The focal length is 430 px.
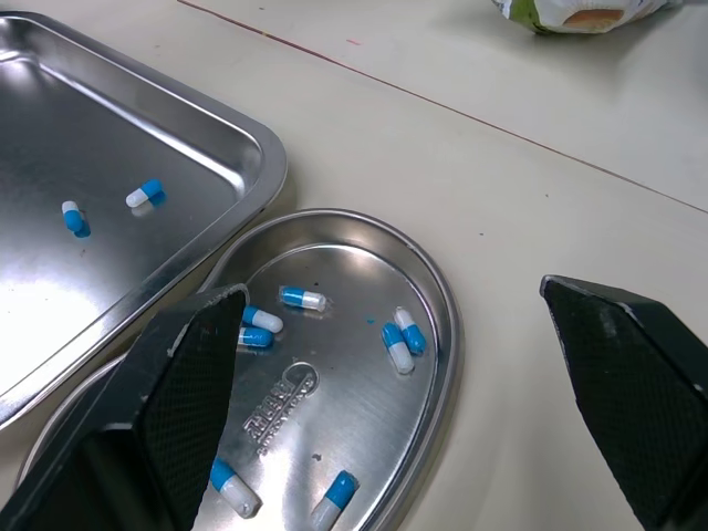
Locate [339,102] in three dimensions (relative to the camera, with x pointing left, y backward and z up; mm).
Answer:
(11, -279, 106)

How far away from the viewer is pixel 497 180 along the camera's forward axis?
0.234 metres

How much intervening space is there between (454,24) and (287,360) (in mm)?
300

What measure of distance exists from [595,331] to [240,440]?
0.422 ft

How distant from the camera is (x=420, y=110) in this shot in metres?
0.274

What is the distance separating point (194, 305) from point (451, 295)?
0.377 ft

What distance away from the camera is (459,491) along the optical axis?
14.6 centimetres

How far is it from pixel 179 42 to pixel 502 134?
252 mm

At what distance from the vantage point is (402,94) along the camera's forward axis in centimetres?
28.4

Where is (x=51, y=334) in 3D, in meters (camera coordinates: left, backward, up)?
(0.135, -0.188, -0.030)

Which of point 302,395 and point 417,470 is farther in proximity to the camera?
point 302,395

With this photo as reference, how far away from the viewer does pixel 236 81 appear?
0.295 m

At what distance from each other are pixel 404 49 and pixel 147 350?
314 millimetres

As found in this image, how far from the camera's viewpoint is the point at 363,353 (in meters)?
0.178

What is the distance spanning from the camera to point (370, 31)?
335mm

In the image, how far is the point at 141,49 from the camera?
1.061 feet

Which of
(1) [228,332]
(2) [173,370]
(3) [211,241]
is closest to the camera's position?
(2) [173,370]

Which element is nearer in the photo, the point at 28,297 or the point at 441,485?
the point at 441,485

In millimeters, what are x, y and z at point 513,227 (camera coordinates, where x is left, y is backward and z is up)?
(-78, -215, 19)

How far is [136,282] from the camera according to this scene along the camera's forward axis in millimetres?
204

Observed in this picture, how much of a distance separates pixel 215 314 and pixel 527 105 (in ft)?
0.862

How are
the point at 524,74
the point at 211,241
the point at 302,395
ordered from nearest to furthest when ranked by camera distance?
the point at 302,395 < the point at 211,241 < the point at 524,74

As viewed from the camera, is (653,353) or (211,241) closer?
(653,353)
